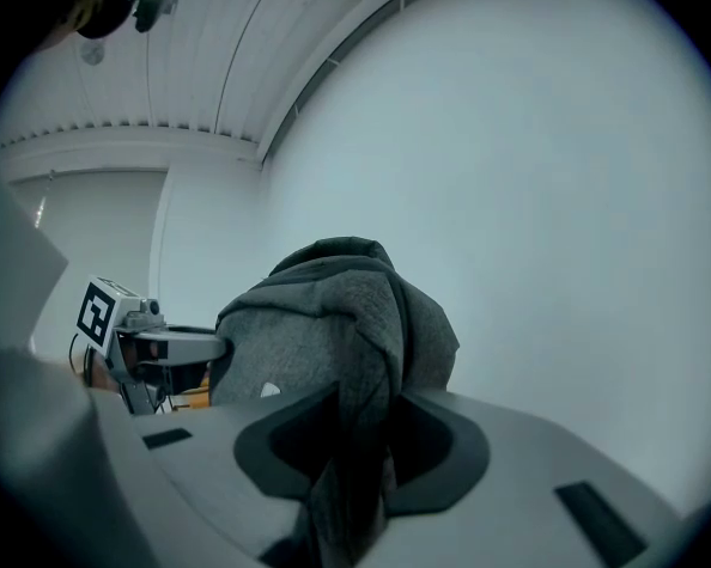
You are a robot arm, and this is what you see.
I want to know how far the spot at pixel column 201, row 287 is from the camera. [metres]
Around 1.410 metres

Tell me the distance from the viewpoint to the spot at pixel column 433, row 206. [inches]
Around 15.7 inches

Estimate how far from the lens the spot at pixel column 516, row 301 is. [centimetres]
Around 26.4 centimetres

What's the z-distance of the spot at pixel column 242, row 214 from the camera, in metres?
Around 1.687 metres

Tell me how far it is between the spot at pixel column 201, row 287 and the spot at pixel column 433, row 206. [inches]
Around 75.9 inches

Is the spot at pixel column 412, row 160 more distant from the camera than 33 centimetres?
Yes

